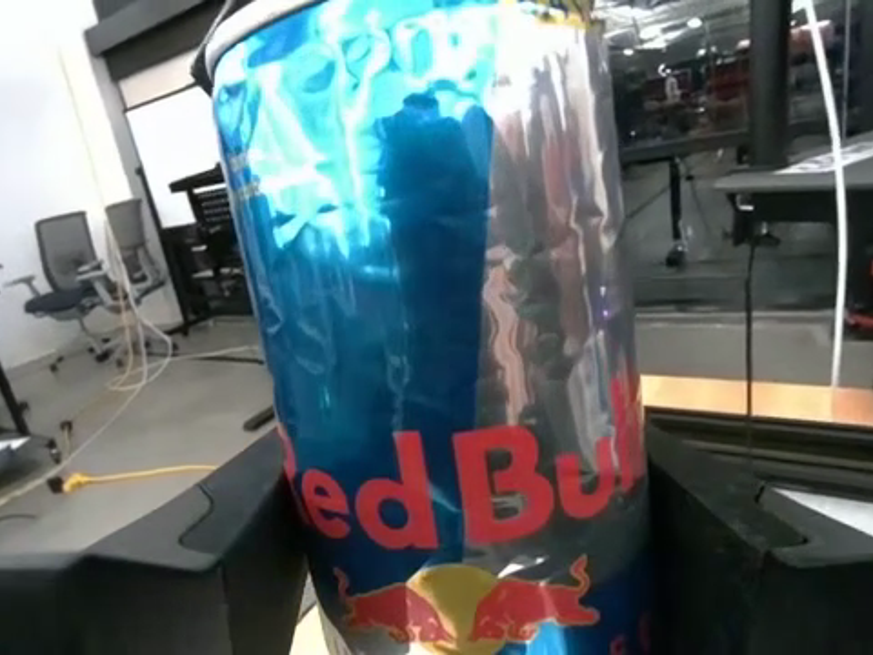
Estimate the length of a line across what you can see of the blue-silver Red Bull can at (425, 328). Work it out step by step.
Physical size ≈ 4.4 cm
Opposite edges: (263, 344), (632, 308)
Size in the image = sqrt((632 - 263)^2 + (344 - 308)^2) = 371 px
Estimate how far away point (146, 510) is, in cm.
224.3
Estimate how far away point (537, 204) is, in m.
0.059
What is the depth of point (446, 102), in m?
0.056
